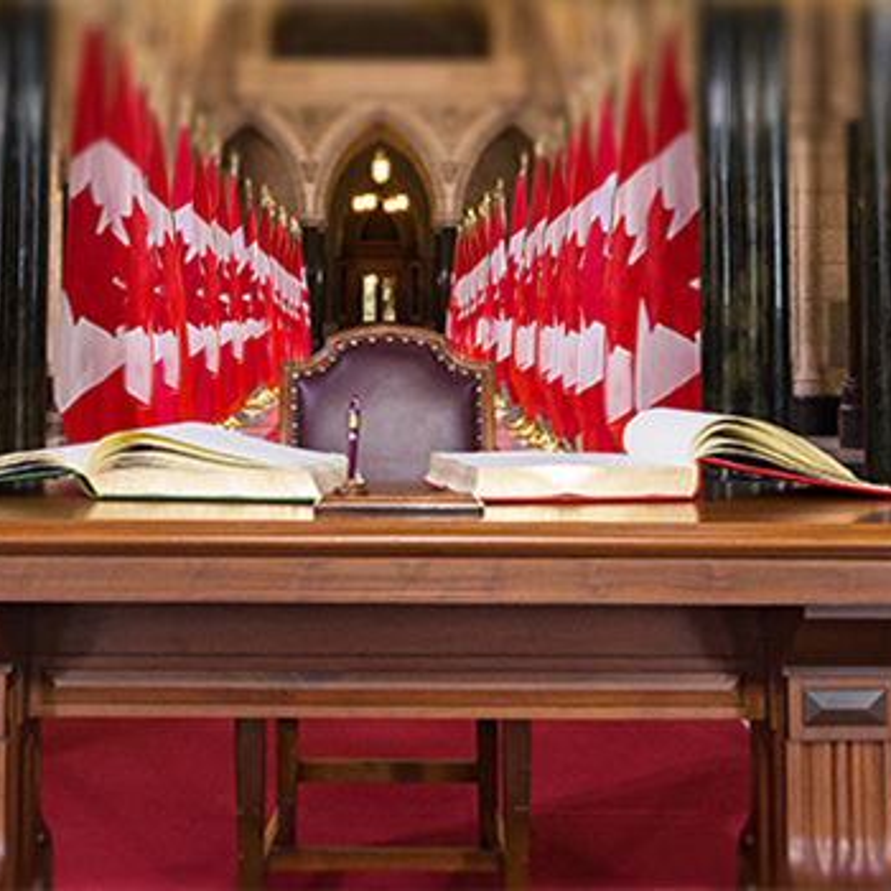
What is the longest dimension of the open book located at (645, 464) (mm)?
about 759 millimeters

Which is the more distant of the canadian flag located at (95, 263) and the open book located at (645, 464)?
the canadian flag

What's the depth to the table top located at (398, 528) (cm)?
about 209.6 centimeters

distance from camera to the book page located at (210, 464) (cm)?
about 236.0 centimeters

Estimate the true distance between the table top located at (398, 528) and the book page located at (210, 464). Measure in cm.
about 41.6 centimeters

